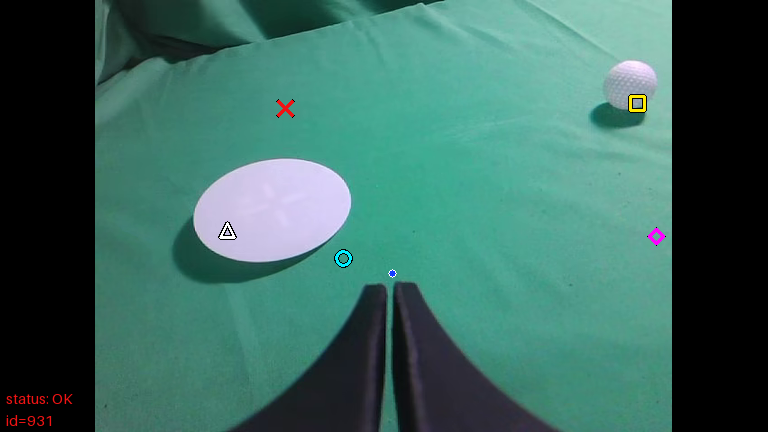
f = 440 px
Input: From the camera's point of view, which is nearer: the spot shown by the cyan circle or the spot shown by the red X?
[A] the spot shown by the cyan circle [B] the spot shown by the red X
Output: A
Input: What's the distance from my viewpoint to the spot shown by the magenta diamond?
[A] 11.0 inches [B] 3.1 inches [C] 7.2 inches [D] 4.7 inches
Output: A
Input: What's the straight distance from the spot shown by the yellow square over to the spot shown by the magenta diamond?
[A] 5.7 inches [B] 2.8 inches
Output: A
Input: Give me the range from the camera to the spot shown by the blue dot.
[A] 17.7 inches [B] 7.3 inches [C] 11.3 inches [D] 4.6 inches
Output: C
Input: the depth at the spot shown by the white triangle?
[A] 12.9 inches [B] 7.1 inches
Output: A
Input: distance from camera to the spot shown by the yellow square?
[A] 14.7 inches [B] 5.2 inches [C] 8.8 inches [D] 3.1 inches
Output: A
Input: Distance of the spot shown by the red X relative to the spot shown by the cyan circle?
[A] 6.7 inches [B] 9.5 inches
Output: B
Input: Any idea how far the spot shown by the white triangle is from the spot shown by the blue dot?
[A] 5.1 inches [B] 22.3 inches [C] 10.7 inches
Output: A
